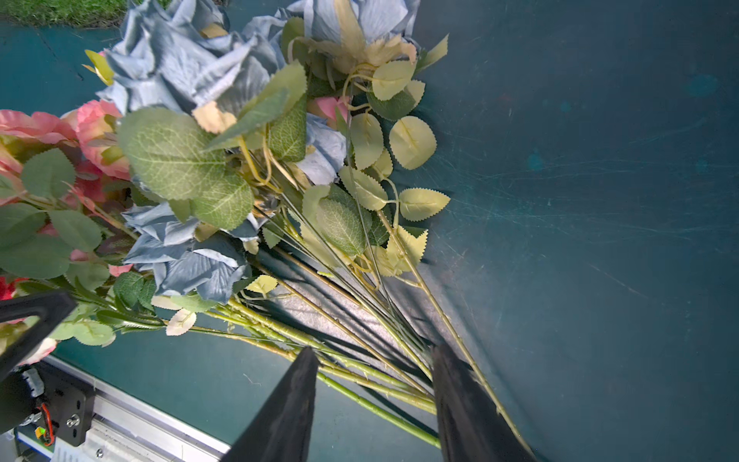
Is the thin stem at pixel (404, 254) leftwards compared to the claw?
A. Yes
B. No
B

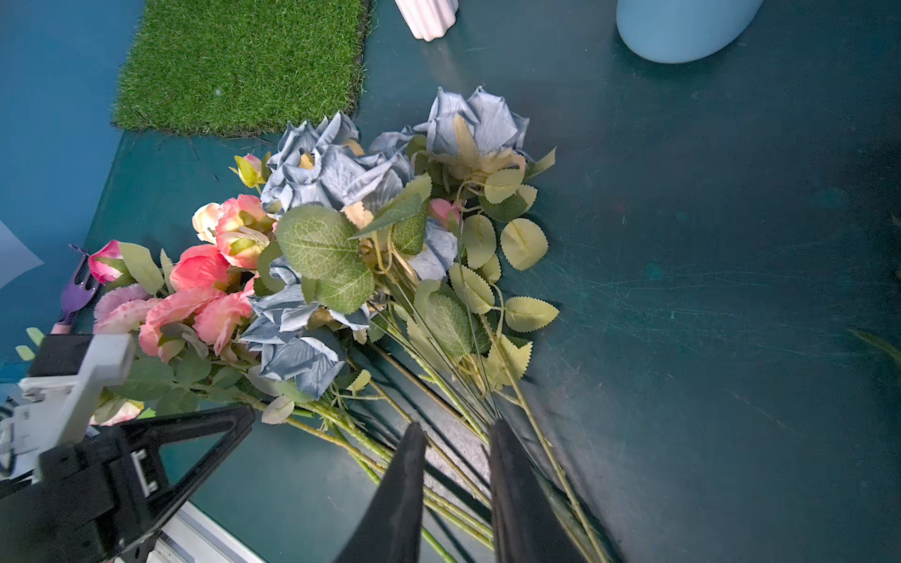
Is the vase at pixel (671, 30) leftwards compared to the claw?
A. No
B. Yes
A

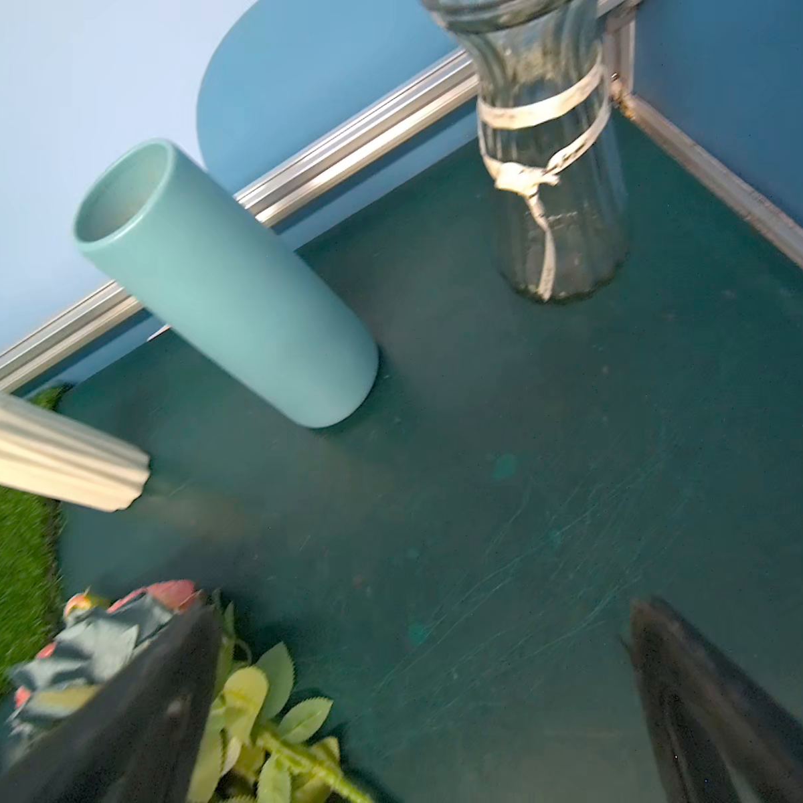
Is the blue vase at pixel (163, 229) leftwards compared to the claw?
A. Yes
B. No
A

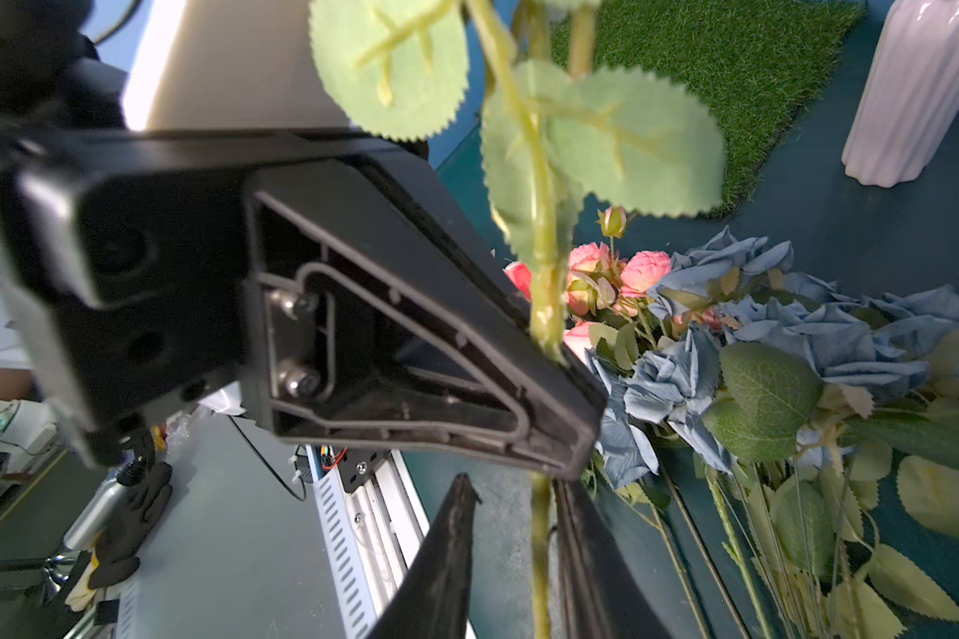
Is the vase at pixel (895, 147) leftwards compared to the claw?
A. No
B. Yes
A

